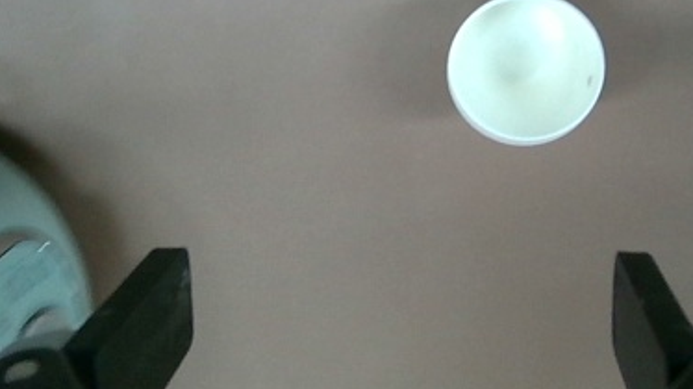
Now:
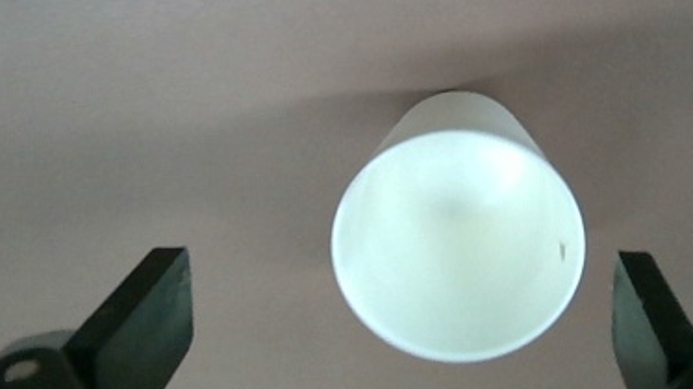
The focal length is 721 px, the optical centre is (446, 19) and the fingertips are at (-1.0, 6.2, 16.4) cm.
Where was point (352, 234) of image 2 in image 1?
[457, 57]
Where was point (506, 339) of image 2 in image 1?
[548, 131]
